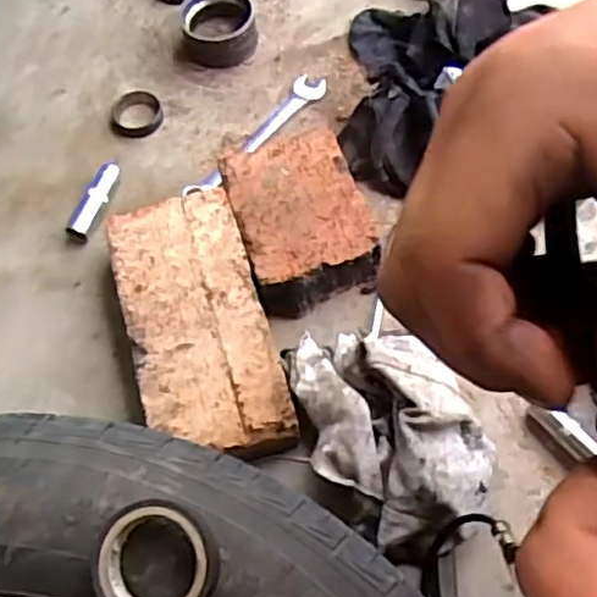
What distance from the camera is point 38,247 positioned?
68.8 centimetres

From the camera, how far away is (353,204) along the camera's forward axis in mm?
641

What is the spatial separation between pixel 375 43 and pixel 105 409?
45.3 cm

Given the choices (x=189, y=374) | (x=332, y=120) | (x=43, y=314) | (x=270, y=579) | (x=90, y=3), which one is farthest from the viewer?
(x=90, y=3)

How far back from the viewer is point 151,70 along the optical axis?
765 millimetres

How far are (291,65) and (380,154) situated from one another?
0.540 feet

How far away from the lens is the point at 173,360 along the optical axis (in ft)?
1.911

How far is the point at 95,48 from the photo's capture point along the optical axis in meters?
0.789

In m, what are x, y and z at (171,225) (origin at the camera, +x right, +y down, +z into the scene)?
(-0.107, -0.061, 0.632)

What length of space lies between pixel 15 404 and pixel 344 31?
498mm

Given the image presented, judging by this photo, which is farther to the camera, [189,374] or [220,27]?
[220,27]

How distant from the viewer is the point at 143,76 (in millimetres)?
764

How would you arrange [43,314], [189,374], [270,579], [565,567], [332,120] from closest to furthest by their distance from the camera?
[565,567]
[270,579]
[189,374]
[43,314]
[332,120]

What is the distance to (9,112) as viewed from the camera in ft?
2.496

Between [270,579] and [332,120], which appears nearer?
[270,579]

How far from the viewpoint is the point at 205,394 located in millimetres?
569

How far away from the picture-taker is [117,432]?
1.375 feet

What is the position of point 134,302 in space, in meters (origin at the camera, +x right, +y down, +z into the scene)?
(-0.132, 0.003, 0.609)

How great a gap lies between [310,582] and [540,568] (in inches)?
9.12

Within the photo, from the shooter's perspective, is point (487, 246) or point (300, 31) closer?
point (487, 246)

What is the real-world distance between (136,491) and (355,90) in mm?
500

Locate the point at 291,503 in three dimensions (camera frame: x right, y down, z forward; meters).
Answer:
(-0.004, 0.109, 0.399)

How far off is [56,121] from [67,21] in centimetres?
13.7
